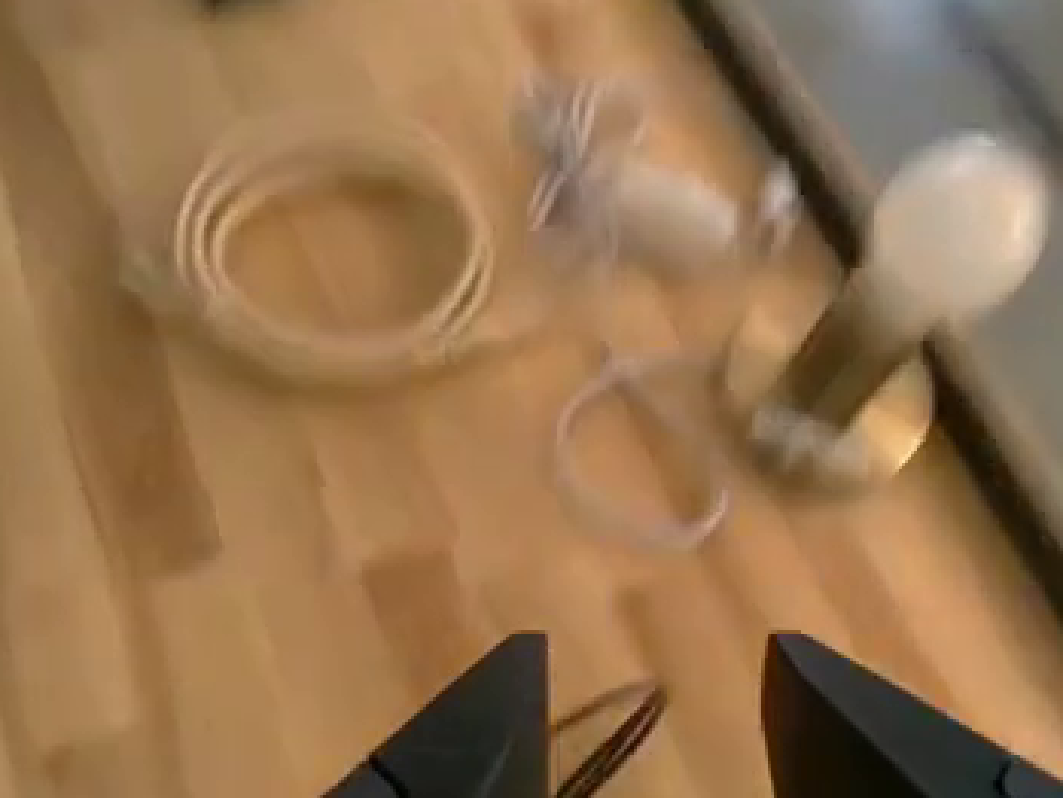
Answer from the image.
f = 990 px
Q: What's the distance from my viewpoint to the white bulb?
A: Approximately 33.1cm.
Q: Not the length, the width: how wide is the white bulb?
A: Approximately 5.8cm.
